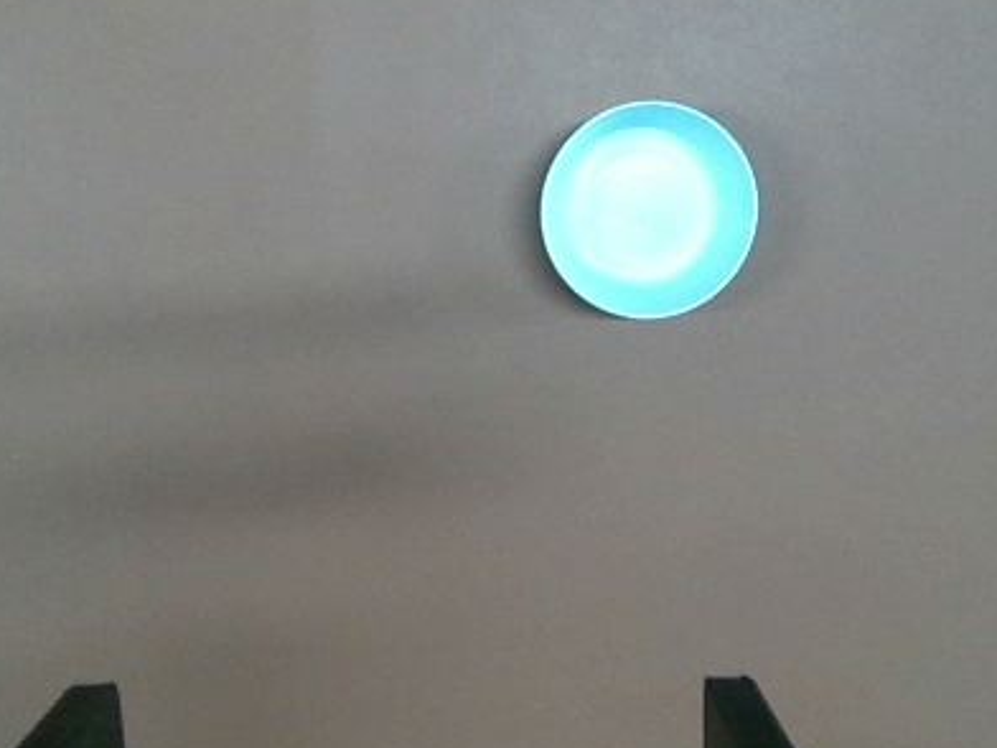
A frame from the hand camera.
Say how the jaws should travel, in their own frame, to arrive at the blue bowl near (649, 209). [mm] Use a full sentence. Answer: The displacement from the fingertips to the blue bowl in the end-effector frame is 114 millimetres right, 86 millimetres up and 423 millimetres forward.
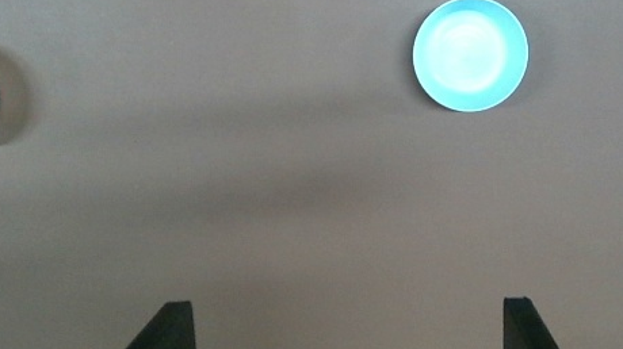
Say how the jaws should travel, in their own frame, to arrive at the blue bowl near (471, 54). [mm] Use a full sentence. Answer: The displacement from the fingertips to the blue bowl in the end-effector frame is 112 millimetres right, 80 millimetres up and 426 millimetres forward.
